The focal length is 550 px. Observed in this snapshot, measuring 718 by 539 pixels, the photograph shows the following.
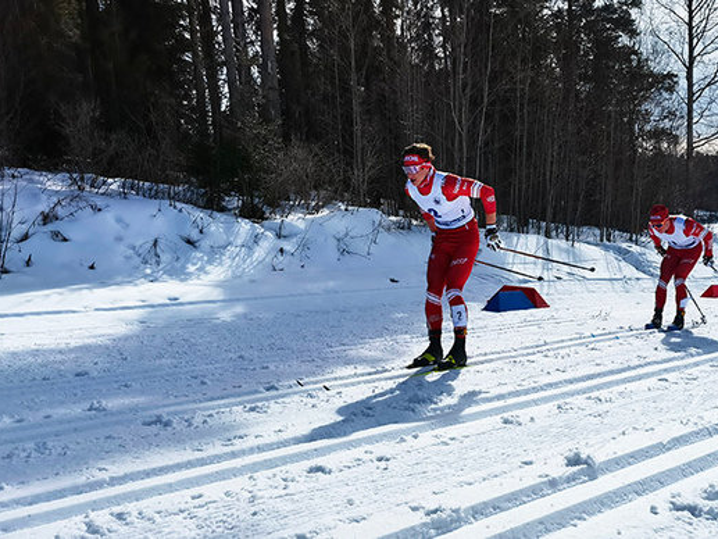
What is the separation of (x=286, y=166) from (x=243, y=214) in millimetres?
1471

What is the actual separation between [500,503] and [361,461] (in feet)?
2.34

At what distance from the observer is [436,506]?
7.16 feet

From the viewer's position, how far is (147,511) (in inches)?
88.1

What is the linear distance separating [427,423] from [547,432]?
0.67m

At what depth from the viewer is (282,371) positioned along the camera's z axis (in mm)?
4365

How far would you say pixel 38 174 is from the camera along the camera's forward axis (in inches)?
477

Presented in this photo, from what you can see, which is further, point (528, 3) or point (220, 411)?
point (528, 3)

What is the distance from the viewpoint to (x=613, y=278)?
11.6 metres

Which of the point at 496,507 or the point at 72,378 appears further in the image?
the point at 72,378

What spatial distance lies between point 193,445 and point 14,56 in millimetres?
14570

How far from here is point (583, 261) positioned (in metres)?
13.6

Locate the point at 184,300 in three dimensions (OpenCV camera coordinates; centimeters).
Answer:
(-233, 42, 753)

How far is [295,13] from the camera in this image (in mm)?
22335

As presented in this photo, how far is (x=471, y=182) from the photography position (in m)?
4.73

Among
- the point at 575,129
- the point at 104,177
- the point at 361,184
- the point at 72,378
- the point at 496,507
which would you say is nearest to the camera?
the point at 496,507

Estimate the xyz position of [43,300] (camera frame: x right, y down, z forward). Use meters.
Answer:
(-3.86, 0.38, 7.01)

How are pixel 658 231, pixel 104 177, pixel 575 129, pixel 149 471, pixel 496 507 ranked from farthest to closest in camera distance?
pixel 575 129
pixel 104 177
pixel 658 231
pixel 149 471
pixel 496 507

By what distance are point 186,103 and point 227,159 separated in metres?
10.0

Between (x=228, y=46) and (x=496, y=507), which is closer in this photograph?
(x=496, y=507)

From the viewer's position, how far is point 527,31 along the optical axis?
17.5 meters

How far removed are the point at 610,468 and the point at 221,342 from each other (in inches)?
149

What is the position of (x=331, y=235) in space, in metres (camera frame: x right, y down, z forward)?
(-0.56, -0.70, 11.44)
